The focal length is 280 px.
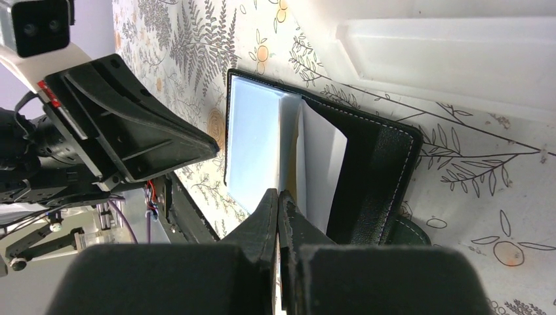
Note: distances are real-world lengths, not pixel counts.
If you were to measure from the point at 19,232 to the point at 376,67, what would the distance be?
4.941ft

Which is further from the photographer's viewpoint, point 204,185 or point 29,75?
point 204,185

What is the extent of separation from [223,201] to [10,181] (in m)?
0.209

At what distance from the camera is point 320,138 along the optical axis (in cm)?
15.8

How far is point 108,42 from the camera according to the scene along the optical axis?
23.64 inches

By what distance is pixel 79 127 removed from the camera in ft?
0.709

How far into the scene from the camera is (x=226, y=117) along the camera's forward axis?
247mm

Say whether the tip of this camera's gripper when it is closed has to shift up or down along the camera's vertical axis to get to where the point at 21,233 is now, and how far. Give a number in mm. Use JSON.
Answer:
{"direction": "down", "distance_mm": 270}

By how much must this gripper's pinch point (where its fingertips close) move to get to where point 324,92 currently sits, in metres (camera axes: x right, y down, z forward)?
(0.025, -0.057, 0.010)

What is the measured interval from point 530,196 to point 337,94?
91mm

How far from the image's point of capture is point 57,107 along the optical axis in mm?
214

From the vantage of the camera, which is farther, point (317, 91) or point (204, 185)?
point (204, 185)

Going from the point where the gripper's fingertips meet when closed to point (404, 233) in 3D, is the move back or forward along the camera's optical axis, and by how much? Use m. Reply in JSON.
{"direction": "back", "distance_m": 0.019}

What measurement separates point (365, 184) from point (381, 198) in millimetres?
10

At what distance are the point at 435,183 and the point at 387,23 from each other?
0.072m

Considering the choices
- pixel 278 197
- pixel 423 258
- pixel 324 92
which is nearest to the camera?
pixel 423 258

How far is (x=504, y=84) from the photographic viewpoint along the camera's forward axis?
0.218 feet

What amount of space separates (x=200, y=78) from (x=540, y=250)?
0.274 m

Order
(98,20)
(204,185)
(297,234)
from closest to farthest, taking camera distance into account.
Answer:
1. (297,234)
2. (204,185)
3. (98,20)

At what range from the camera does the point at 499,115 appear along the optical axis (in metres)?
0.098

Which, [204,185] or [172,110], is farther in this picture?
[172,110]

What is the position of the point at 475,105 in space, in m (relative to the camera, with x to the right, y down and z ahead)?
(0.053, -0.015, 0.076)

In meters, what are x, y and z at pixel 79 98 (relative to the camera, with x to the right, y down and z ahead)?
(-0.153, -0.047, 0.213)

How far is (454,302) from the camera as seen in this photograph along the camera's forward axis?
1.17 inches

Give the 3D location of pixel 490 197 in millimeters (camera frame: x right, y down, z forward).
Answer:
(78, 14, 104)

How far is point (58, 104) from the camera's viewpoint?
21.3 centimetres

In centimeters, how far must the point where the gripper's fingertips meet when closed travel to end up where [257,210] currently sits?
3.9
